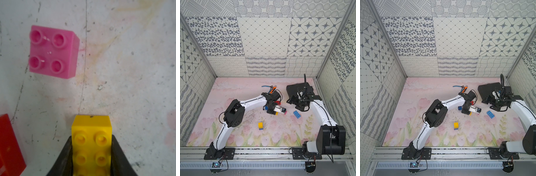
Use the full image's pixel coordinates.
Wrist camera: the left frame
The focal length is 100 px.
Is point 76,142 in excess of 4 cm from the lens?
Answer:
yes
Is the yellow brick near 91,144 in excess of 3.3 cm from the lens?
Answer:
yes
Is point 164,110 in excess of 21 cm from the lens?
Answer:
no
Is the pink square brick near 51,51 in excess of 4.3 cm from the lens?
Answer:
yes
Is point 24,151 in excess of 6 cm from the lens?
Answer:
yes
